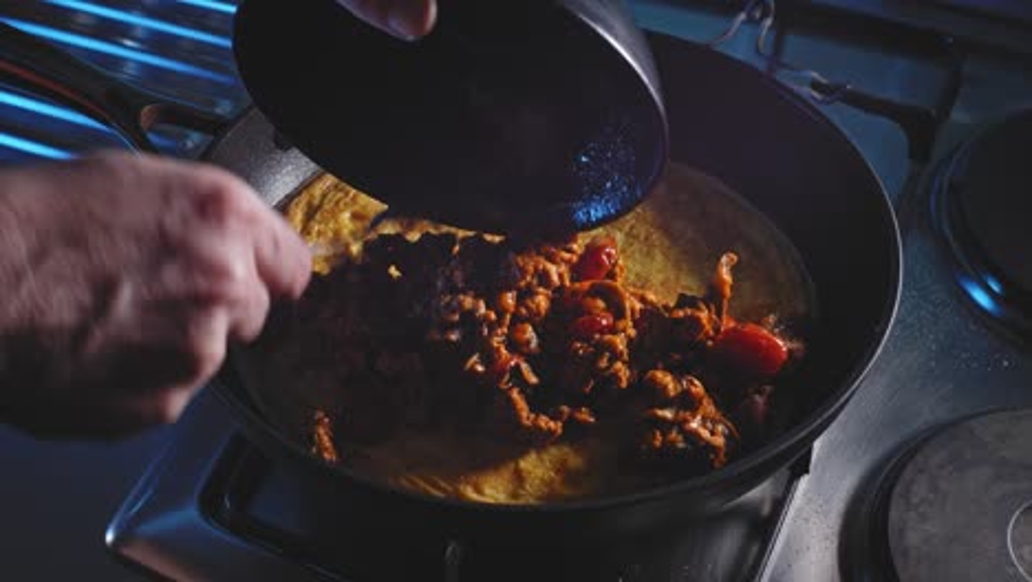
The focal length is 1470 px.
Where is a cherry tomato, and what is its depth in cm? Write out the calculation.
Pixel: (750, 351)
Opposite edges: (715, 342), (786, 358)
Apparent size = sqrt((786 - 715)^2 + (358 - 342)^2) = 73 px
Actual size ≈ 2.7 cm
Depth = focal length * actual size / apparent size = 1470 * 2.7 / 73 = 54.4 cm
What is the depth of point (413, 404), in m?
0.543
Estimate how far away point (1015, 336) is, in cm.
59.3
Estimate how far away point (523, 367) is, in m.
0.544
